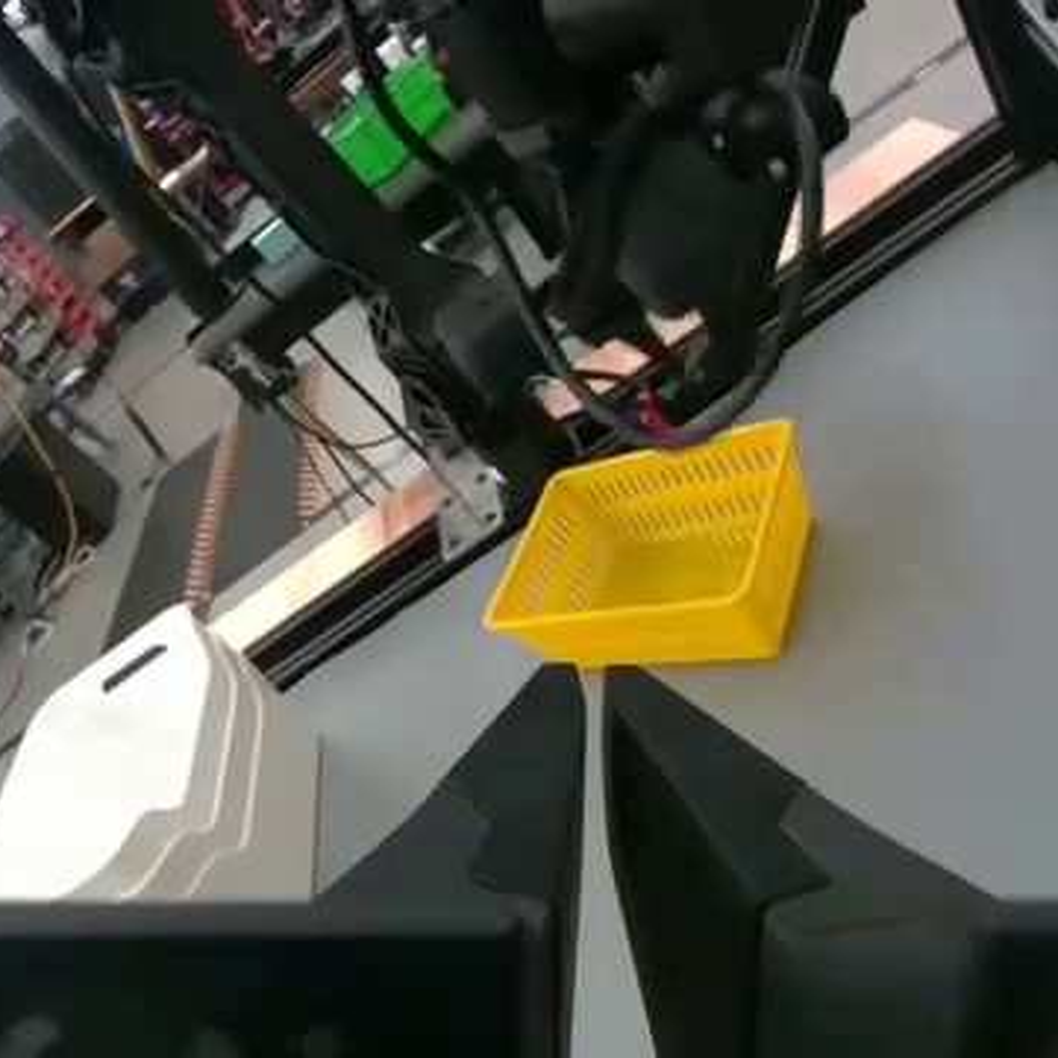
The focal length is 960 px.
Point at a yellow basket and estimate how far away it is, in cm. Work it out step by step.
Position in the image: (650, 577)
Endpoints: (518, 551), (805, 538)
Apparent span = √((805 - 518)² + (551 - 538)²) = 287 px
Physical span ≈ 15.4 cm
Depth = focal length × physical span / apparent span = 960 × 15.4 / 287 = 51.5 cm
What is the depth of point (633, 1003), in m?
0.360
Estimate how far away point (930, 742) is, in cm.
35.7
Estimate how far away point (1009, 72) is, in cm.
54.4
